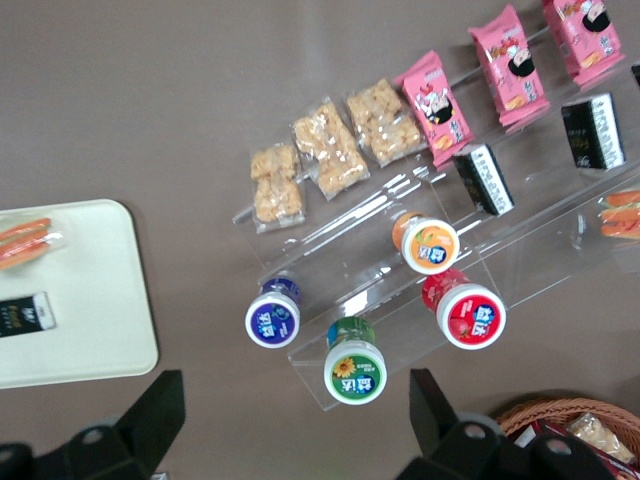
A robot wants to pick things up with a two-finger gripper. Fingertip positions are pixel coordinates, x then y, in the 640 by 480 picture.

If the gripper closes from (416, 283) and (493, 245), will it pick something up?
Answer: No

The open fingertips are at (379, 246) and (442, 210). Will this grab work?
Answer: No

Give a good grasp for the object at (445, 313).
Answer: [[418, 306], [496, 275]]

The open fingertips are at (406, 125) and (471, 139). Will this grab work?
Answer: No

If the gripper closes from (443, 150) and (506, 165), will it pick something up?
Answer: Yes

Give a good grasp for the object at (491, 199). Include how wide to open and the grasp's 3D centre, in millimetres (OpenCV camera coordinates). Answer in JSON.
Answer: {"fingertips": [[445, 179], [504, 155]], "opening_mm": 68, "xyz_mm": [164, -80, 419]}

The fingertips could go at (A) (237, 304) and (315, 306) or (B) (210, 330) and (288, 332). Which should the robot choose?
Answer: A

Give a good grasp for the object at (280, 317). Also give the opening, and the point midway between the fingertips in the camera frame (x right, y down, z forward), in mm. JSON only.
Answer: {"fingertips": [[243, 299], [309, 324]], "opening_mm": 76, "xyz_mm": [-52, 78, 420]}

